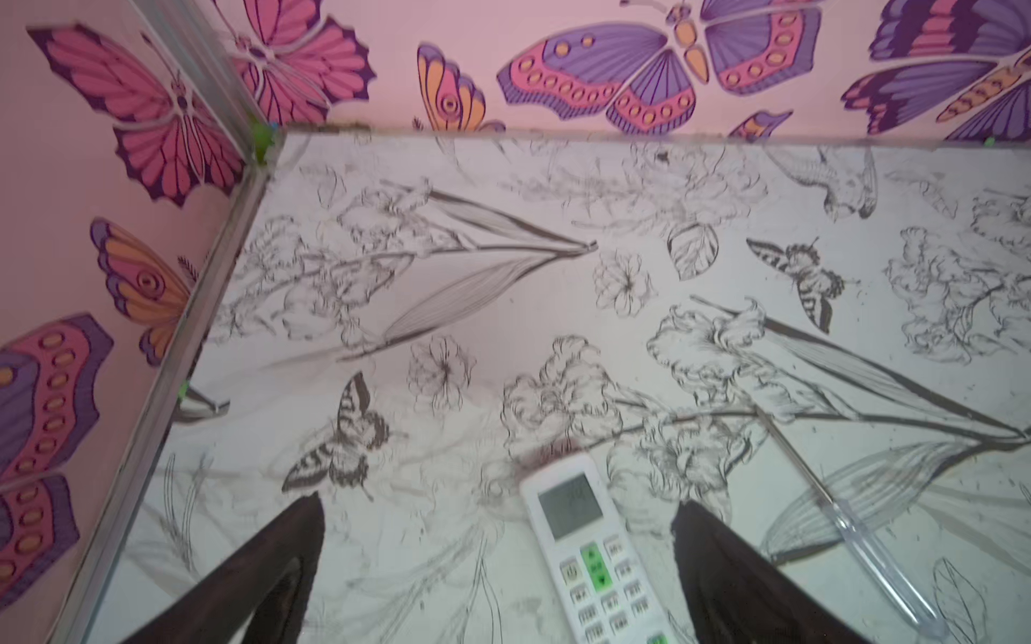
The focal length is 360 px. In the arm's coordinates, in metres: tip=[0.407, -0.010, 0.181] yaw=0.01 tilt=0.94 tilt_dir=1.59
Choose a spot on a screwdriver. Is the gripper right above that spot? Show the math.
Screwdriver: pixel (925, 618)
Going straight down, the gripper lands at: (493, 516)
Offset right in the image ≈ 0.265 m
Offset up in the image ≈ -0.053 m
Image right, in the arm's axes = (cos(yaw), sin(yaw)) = (cos(0.01), sin(0.01)) = (1.000, 0.010)
Image up, in the arm's axes = (-sin(yaw), cos(yaw)) = (-0.010, 1.000)
Move = offset right × image right + offset up × image up = 0.265 × (1.000, 0.010) + (-0.053) × (-0.010, 1.000) = (0.266, -0.050) m
Target = tip + move = (0.407, -0.010) + (0.266, -0.050) = (0.673, -0.060) m
Distance to move = √(0.266² + (-0.050)²) = 0.271 m
Lined up (within 0.02 m)? 0.271 ≥ 0.02, so no
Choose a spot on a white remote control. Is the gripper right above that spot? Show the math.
White remote control: pixel (610, 602)
Going straight down, the gripper lands at: (493, 516)
Offset right in the image ≈ 0.070 m
Offset up in the image ≈ -0.043 m
Image right, in the arm's axes = (cos(yaw), sin(yaw)) = (cos(0.01), sin(0.01)) = (1.000, 0.010)
Image up, in the arm's axes = (-sin(yaw), cos(yaw)) = (-0.010, 1.000)
Move = offset right × image right + offset up × image up = 0.070 × (1.000, 0.010) + (-0.043) × (-0.010, 1.000) = (0.070, -0.042) m
Target = tip + move = (0.407, -0.010) + (0.070, -0.042) = (0.477, -0.052) m
Distance to move = √(0.070² + (-0.042)²) = 0.082 m
Lined up (within 0.02 m)? 0.082 ≥ 0.02, so no
